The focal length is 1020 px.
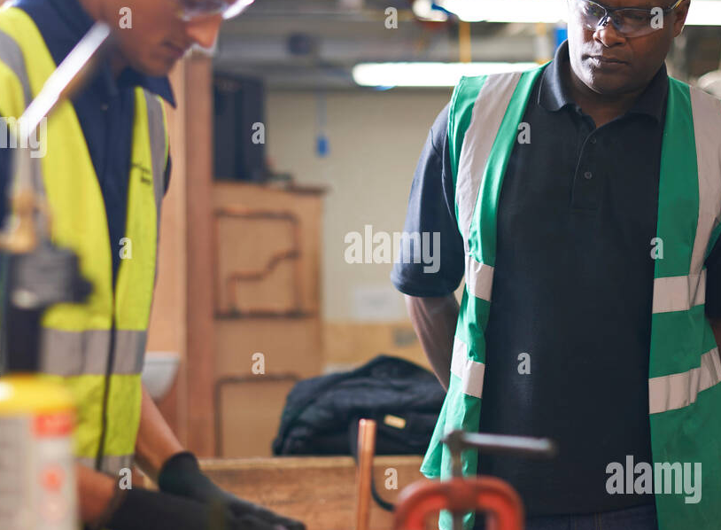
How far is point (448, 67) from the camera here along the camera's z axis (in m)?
8.54

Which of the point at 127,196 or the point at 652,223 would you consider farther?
the point at 652,223

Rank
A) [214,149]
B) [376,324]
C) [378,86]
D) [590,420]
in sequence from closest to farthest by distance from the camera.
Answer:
1. [590,420]
2. [214,149]
3. [376,324]
4. [378,86]

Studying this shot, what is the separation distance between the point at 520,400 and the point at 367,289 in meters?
8.65

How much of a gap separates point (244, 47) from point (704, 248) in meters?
7.40

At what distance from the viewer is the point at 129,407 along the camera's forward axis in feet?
4.50

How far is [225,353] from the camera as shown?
5793 mm

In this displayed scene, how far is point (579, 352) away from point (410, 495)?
747 mm

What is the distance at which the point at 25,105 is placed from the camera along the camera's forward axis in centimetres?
124

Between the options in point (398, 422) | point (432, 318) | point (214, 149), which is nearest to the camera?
point (432, 318)

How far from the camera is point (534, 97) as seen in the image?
1894 millimetres

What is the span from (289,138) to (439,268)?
8.66 metres

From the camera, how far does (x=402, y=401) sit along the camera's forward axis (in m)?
3.25

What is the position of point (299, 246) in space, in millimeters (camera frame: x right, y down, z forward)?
(-375, -112, 6367)

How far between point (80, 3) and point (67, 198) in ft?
0.86

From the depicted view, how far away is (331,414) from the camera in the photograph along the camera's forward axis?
3.28 metres

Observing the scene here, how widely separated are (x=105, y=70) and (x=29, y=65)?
111 mm

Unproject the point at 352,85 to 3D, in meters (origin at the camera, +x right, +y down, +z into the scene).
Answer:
(-0.07, -1.81, 10.37)

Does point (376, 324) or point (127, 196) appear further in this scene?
point (376, 324)

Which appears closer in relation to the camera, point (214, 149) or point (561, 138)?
point (561, 138)

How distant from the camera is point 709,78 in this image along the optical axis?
5.91 metres

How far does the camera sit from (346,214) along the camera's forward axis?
10.4m

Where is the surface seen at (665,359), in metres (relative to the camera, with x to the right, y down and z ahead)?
(0.52, 0.16, 1.71)
